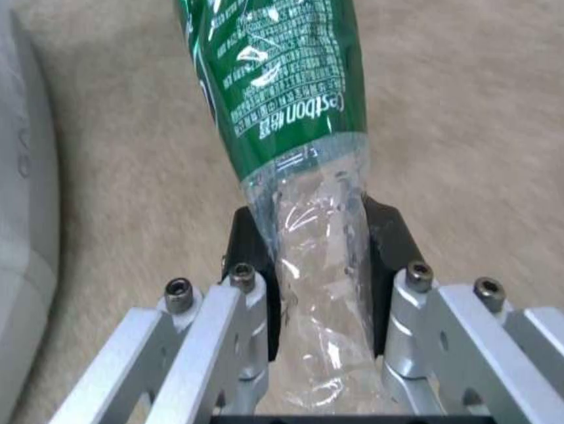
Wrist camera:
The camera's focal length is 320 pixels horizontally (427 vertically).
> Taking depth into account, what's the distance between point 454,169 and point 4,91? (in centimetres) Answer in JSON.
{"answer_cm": 51}
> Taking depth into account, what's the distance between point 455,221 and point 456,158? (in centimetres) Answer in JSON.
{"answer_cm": 6}
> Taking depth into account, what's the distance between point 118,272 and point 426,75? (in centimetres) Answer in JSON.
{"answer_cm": 43}
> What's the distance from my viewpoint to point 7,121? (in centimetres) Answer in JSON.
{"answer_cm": 34}
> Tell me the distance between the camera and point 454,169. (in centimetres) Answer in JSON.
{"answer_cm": 39}
